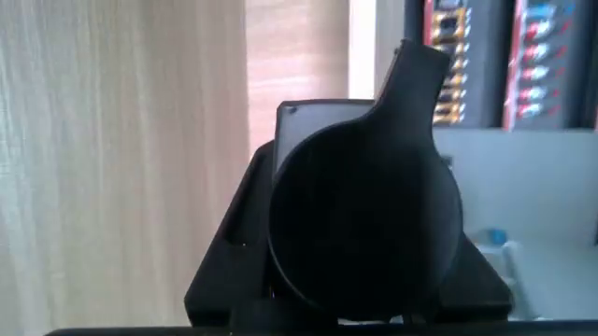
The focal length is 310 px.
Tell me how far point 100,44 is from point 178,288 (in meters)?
0.334

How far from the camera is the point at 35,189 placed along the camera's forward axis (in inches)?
10.76

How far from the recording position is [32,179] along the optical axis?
0.270m

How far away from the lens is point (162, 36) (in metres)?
0.373

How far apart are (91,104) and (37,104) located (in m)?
0.046

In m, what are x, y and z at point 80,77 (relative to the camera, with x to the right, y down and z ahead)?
(-0.220, -0.088, 0.298)

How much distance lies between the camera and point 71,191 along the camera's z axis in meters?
0.300

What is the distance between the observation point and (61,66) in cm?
28.3

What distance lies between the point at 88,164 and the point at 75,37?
12.5 centimetres

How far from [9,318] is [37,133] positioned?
6.64 inches

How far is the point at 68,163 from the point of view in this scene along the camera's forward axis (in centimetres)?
29.5

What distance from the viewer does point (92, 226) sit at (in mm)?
322

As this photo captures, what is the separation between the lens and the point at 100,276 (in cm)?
33.5

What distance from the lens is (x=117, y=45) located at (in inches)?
12.92

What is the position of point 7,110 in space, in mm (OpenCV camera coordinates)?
(-247, -45, 251)

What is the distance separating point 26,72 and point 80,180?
10.9 centimetres

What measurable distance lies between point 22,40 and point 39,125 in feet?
0.238

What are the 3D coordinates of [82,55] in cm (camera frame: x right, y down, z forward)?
(-21.8, -10.9, 29.8)
